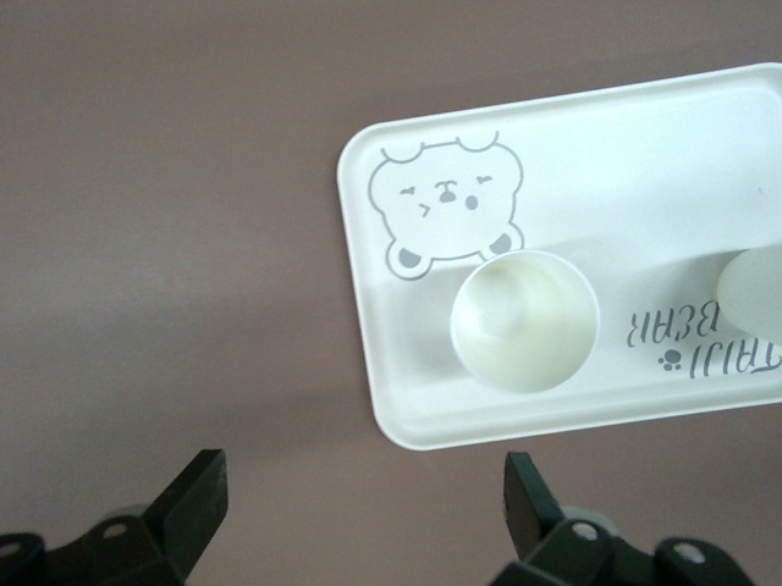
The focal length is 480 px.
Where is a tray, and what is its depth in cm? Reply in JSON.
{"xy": [644, 182], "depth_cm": 31.4}
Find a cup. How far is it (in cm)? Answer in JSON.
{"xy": [750, 280], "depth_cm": 29.0}
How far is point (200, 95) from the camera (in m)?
0.318
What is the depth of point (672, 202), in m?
0.315
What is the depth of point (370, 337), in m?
0.328
